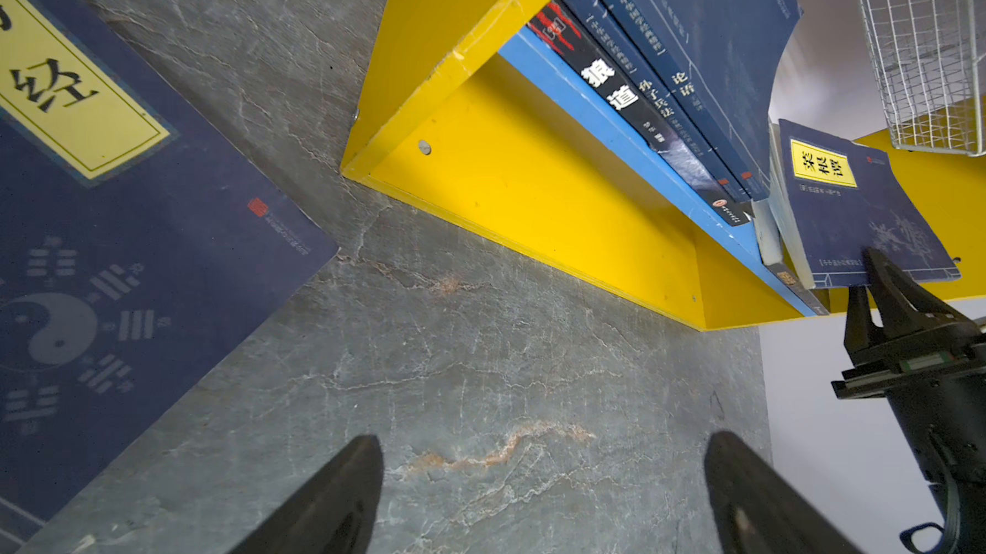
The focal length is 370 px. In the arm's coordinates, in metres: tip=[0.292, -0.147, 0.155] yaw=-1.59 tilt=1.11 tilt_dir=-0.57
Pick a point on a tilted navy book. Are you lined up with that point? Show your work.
Tilted navy book: at (860, 212)
Going straight down, the gripper lands at: (322, 440)
Gap right in the picture ≈ 0.329 m
Gap up in the picture ≈ 0.162 m
Picture right, in the arm's axes = (cos(yaw), sin(yaw)) = (cos(-1.59), sin(-1.59)) = (-0.019, -1.000)
Picture up, in the arm's axes = (-sin(yaw), cos(yaw)) = (1.000, -0.019)
Move = gap right * picture right + gap up * picture up = 0.329 * (-0.019, -1.000) + 0.162 * (1.000, -0.019) = (0.156, -0.332) m
Goal = tip + move = (0.292, -0.147) + (0.156, -0.332) = (0.448, -0.479) m
Length of the move = sqrt(0.156^2 + (-0.332)^2) = 0.367 m
Lined up (within 0.02 m)? 0.367 >= 0.02, so no
